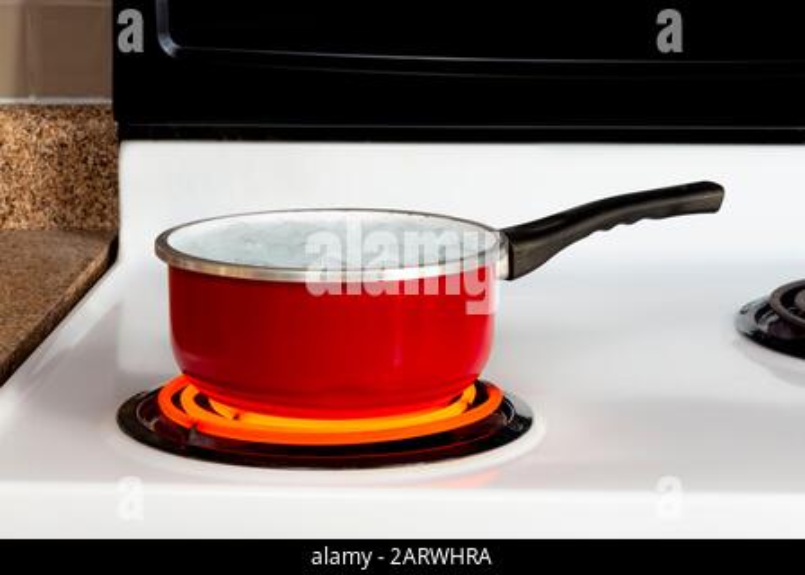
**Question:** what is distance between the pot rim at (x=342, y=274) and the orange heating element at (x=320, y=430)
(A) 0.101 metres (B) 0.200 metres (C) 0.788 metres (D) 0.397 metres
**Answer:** A

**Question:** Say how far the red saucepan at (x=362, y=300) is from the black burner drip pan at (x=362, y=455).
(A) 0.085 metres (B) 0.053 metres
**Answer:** A

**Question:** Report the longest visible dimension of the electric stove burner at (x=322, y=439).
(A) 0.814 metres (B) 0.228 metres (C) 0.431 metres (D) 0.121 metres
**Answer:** B

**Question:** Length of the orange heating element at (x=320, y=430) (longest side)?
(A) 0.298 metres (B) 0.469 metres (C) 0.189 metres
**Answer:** C

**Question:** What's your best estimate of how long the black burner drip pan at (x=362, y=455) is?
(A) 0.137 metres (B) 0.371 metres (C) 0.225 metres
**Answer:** C

